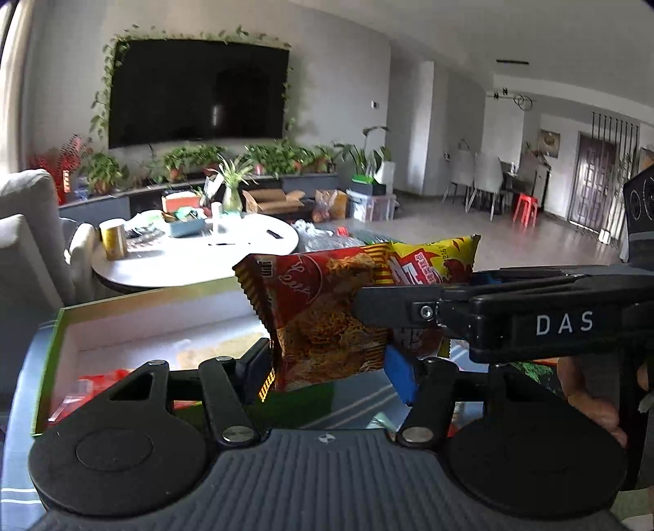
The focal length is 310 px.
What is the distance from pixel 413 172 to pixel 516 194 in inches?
63.98

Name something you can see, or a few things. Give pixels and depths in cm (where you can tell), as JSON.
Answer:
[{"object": "red packet", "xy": [102, 380]}, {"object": "pale cracker pack", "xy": [212, 355]}, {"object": "red-and-yellow snack packet", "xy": [327, 323], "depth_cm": 13.3}, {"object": "white round table", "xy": [195, 253], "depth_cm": 87.3}, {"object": "open green box", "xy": [122, 311], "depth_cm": 31.4}]

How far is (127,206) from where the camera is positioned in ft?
6.176

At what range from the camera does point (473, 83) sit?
3812 mm

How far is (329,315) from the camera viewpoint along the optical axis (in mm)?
130

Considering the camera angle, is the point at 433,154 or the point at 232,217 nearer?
the point at 232,217

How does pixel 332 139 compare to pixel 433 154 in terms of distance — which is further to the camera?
pixel 433 154

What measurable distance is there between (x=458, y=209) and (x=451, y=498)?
4321mm

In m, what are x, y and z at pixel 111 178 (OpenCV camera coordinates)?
(-1.539, -0.690, 1.744)

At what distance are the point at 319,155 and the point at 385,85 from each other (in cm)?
136.0

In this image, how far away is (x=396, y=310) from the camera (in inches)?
4.69

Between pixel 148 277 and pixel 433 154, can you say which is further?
pixel 433 154

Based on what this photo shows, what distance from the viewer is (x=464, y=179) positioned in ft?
12.404

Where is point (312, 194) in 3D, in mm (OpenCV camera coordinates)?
(-110, -739, 2801)

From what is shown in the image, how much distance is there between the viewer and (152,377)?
7.9 centimetres

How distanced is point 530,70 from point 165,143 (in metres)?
4.804

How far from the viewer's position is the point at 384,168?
9.888ft

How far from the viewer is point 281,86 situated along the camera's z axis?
2.383 meters
